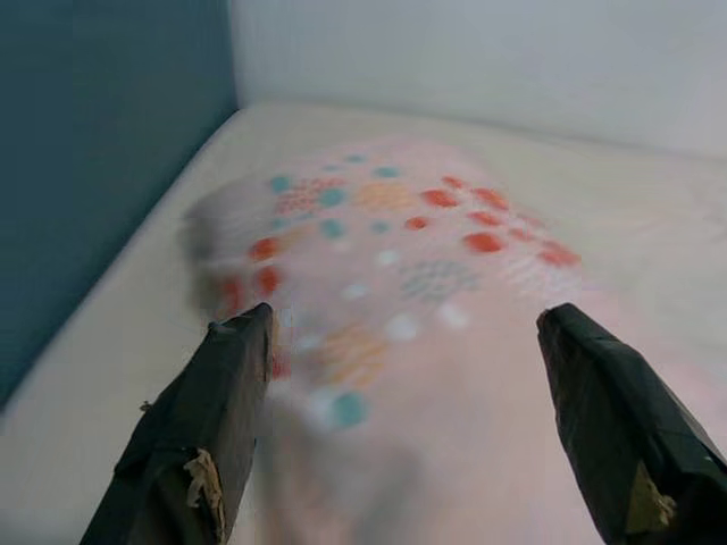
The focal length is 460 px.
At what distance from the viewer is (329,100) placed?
96.5 centimetres

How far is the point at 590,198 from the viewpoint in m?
0.802

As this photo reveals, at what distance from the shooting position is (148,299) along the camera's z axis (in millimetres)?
550

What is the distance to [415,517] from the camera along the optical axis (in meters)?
0.257

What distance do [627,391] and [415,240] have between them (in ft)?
1.088

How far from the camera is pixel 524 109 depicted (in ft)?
3.084

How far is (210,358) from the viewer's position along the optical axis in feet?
0.265

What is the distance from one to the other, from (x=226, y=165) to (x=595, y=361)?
2.532 ft

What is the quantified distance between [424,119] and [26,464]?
83.8 centimetres

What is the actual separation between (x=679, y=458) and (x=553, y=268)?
1.119ft

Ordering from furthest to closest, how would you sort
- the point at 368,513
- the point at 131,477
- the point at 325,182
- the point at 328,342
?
1. the point at 325,182
2. the point at 328,342
3. the point at 368,513
4. the point at 131,477

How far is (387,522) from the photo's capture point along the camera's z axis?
263 mm

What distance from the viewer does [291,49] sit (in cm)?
91.0

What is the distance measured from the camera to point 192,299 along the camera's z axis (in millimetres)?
555

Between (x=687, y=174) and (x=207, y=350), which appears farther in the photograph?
(x=687, y=174)

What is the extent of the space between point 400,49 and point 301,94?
22.2 centimetres

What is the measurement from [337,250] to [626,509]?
34.4 centimetres

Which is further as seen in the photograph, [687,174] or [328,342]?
[687,174]

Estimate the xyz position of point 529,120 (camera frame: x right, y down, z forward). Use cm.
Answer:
(34.3, -29.9, 95.3)

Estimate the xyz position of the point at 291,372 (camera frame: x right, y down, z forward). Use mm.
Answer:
(-55, 81, 347)

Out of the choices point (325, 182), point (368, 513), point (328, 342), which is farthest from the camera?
point (325, 182)

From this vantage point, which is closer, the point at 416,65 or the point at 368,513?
the point at 368,513

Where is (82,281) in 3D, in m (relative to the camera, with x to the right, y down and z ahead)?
(-0.341, 0.019, 0.556)
